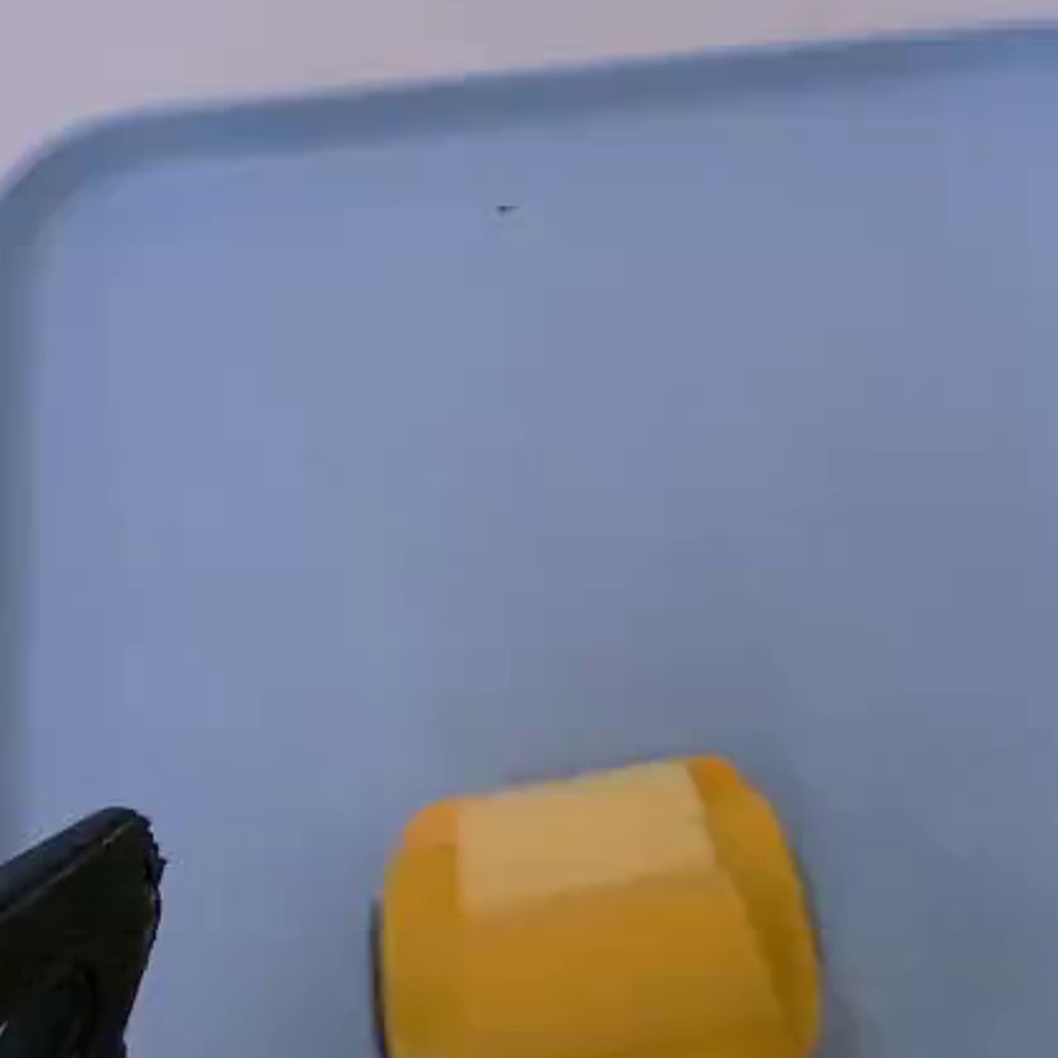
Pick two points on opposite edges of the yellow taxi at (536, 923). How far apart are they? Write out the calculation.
Real span ≈ 6.3 cm
Endpoints: (373, 923), (812, 923)
Span in pixels = 812 − 373 = 439 px
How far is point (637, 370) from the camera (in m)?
0.203
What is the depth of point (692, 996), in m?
0.128
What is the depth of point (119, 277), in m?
0.202
